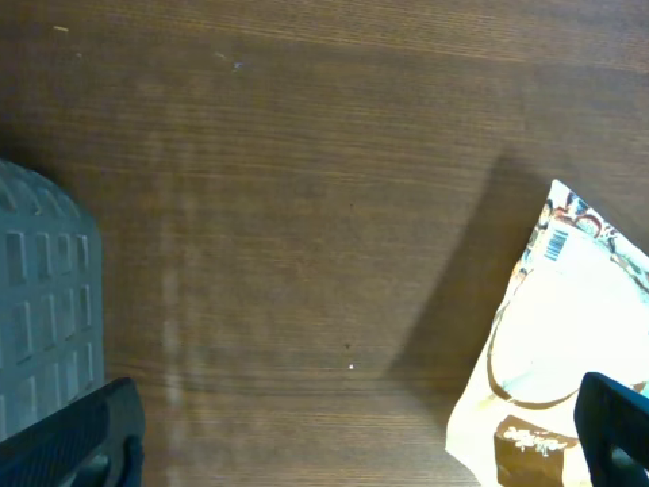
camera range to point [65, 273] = 28 cm
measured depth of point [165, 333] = 34 cm
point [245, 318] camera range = 34 cm
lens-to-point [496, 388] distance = 30 cm
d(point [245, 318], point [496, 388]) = 19 cm
